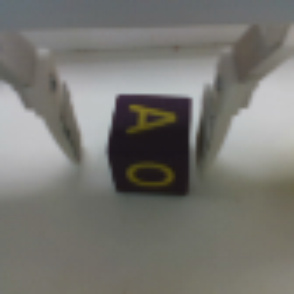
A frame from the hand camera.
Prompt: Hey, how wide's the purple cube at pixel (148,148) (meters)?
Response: 0.033 m

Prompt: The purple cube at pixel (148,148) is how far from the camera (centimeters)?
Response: 15.4 cm

